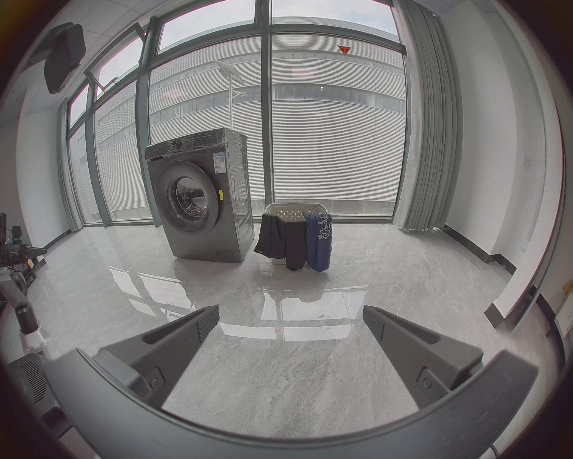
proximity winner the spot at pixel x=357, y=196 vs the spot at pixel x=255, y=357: the spot at pixel x=255, y=357
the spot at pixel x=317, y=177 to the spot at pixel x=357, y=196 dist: 1.6 feet
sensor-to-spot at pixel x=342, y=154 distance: 4.6 feet
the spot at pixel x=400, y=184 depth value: 4.9 feet
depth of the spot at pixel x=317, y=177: 5.0 feet
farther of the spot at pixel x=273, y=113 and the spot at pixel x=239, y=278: the spot at pixel x=273, y=113
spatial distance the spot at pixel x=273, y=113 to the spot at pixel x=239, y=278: 4.8 feet
